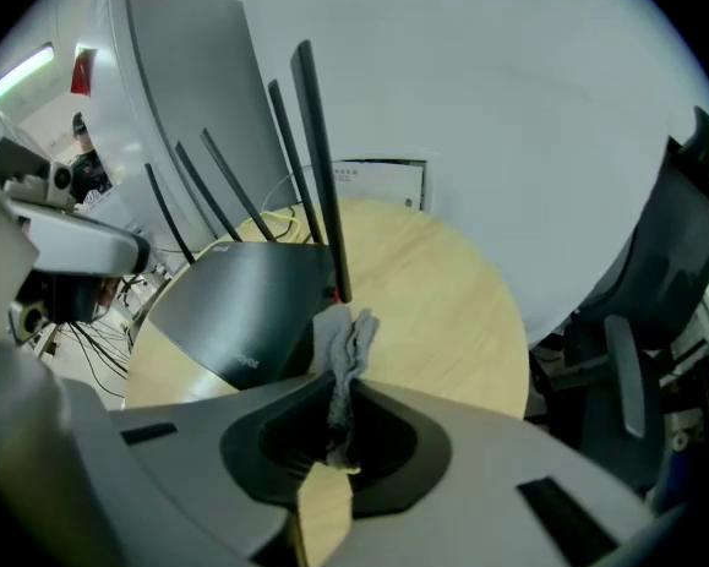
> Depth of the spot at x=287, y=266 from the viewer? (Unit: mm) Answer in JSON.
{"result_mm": 203}
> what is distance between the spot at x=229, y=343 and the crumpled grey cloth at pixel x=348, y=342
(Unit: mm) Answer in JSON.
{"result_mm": 110}
